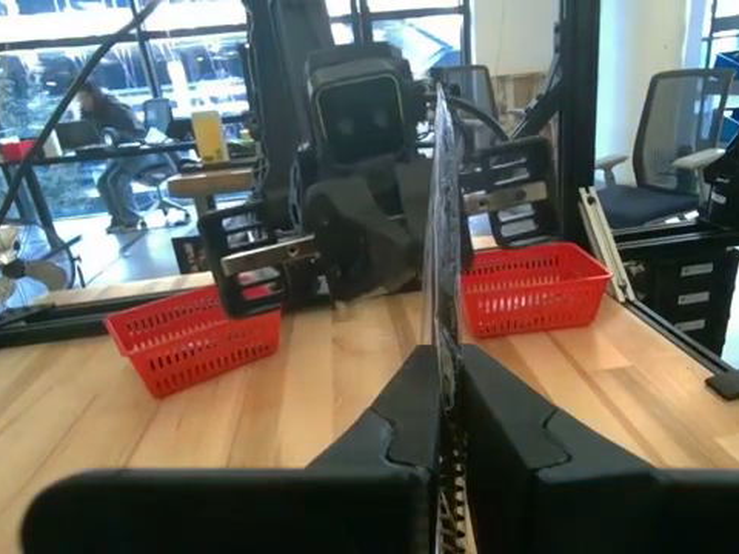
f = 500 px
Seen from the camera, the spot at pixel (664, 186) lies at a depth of 2.445 m.
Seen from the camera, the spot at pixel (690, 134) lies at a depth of 2.447 m.
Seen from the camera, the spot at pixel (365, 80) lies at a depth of 0.256 m.
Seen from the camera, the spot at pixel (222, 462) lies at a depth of 0.378 m.
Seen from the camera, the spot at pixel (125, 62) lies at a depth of 3.827 m.
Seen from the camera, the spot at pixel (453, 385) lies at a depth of 0.088 m.
